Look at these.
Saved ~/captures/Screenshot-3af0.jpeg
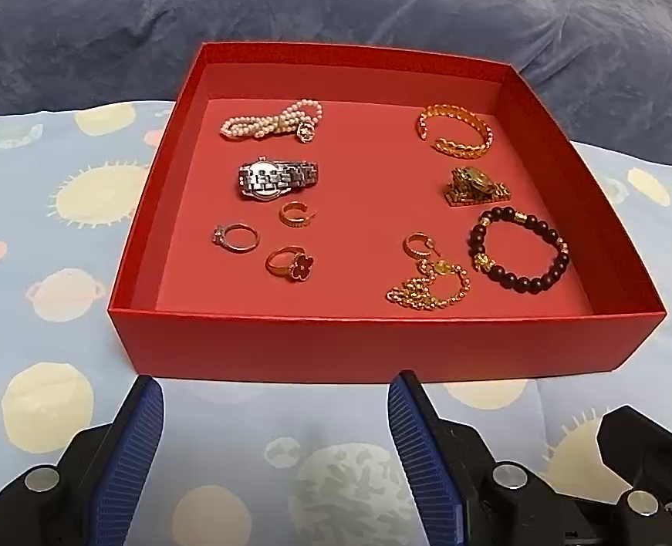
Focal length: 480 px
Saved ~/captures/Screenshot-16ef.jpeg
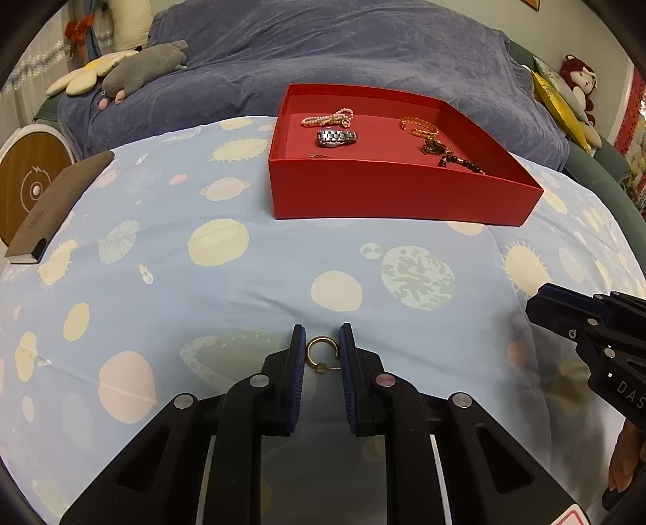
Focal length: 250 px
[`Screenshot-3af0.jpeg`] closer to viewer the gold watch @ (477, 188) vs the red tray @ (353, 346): The red tray
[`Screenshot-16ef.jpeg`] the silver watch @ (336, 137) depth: 24 cm
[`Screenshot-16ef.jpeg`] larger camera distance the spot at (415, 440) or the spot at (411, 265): The spot at (411, 265)
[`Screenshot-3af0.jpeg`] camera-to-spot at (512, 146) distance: 34 cm
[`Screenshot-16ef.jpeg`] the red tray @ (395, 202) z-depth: 17 cm
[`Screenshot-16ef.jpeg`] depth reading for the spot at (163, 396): 10 cm
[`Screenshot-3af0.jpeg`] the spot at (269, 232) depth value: 26 cm
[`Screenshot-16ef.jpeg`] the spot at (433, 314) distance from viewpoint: 14 cm
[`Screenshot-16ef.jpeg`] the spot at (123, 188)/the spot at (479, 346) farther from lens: The spot at (123, 188)
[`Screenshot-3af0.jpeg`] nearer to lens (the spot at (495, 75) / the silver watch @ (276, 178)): The silver watch @ (276, 178)
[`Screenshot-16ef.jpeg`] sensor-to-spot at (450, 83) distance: 67 cm
